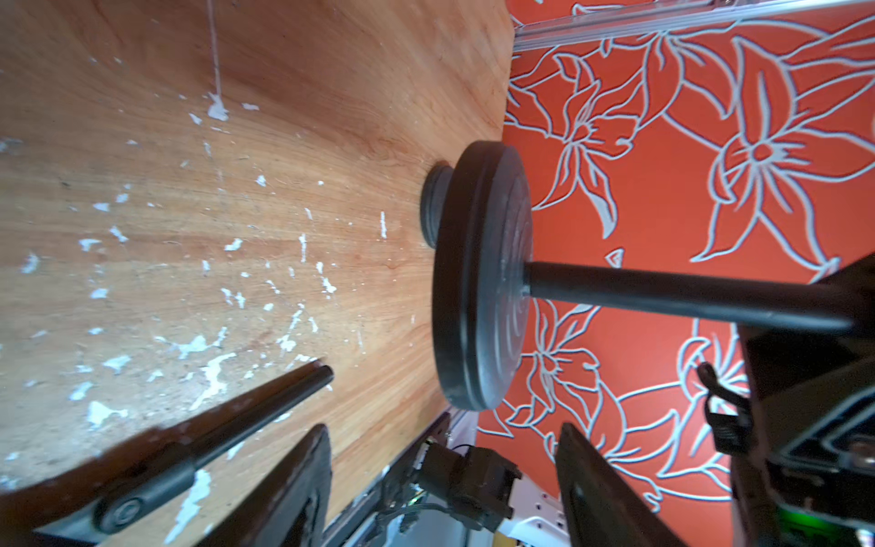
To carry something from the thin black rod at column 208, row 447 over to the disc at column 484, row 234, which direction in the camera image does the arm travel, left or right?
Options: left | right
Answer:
right
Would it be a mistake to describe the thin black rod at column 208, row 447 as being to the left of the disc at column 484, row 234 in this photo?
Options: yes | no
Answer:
no
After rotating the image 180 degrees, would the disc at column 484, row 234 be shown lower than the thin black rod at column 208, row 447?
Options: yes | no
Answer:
yes
